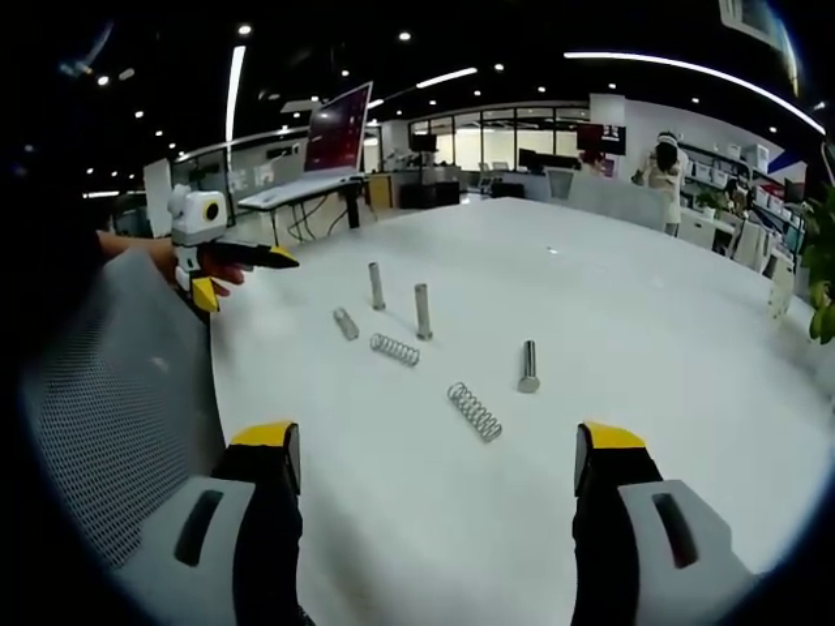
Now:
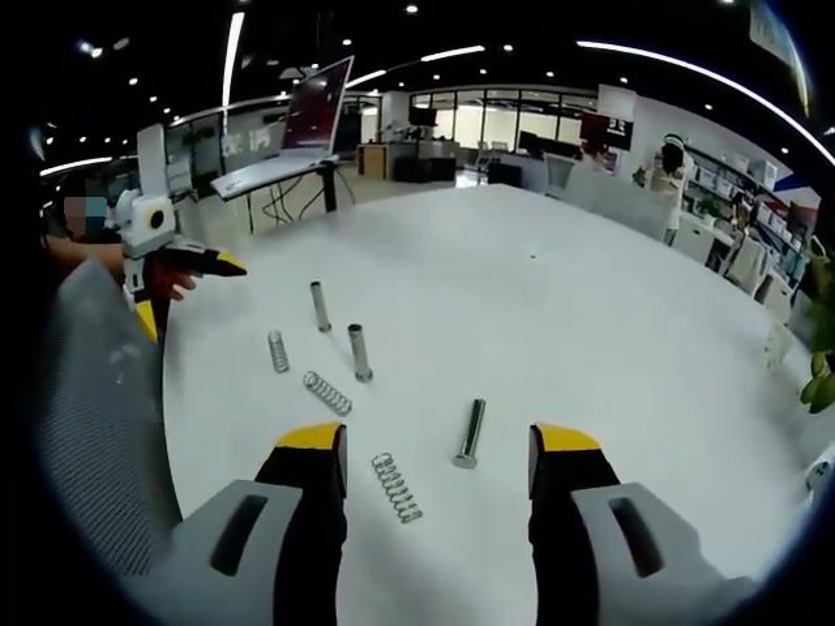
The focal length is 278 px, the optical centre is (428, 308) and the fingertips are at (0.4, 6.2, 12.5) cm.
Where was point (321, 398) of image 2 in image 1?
[389, 354]
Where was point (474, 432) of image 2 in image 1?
[530, 362]
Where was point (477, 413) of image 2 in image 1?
[529, 350]
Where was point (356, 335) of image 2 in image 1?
[420, 295]
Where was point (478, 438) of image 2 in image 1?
[534, 365]
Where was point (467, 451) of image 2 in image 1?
[529, 374]
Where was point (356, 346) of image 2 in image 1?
[420, 306]
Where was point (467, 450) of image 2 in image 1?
[529, 373]
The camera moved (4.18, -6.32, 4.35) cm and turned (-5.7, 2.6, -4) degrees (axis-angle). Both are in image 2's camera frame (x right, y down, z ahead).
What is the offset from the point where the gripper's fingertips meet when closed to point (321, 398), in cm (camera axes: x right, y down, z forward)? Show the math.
Match in image 1: (389, 354)
Lens distortion: too large to triangulate
Estimated depth ≈ 21.9 cm
Right of the camera ≈ -9.2 cm
Down from the camera ≈ 7.8 cm
Offset = (right, down, depth) − fingertips = (-9.2, 7.8, 21.9) − (0.4, 6.2, 12.5) = (-9.6, 1.6, 9.4) cm
If I closed now, would that point be between the fingertips? no
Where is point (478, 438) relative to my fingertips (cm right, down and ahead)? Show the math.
Match in image 1: (534, 365)
Lens distortion: too large to triangulate
Estimated depth ≈ 19.3 cm
Right of the camera ≈ 3.8 cm
Down from the camera ≈ 10.0 cm
Offset = (right, down, depth) − fingertips = (3.8, 10.0, 19.3) − (0.4, 6.2, 12.5) = (3.4, 3.8, 6.8) cm
If I closed now, would that point be between the fingertips? no
